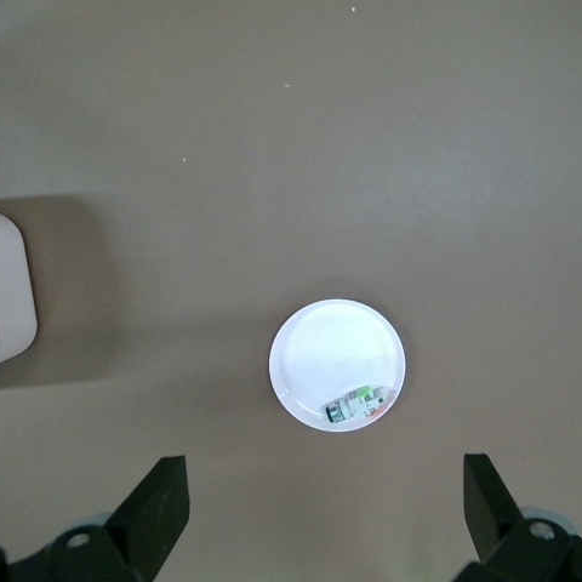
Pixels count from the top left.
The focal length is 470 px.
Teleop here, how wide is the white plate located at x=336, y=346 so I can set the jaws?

0.183m

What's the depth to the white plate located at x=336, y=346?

0.644m

